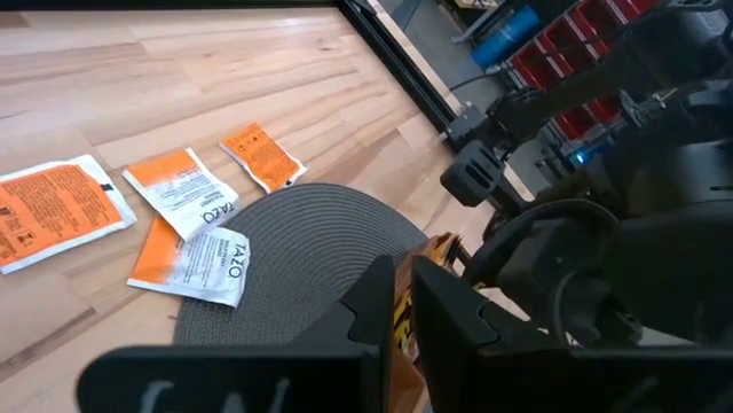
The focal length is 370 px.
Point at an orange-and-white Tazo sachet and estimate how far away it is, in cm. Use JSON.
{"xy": [187, 194], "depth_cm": 31.1}
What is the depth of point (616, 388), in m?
0.035
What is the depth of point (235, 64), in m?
0.435
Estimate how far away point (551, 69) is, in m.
4.118
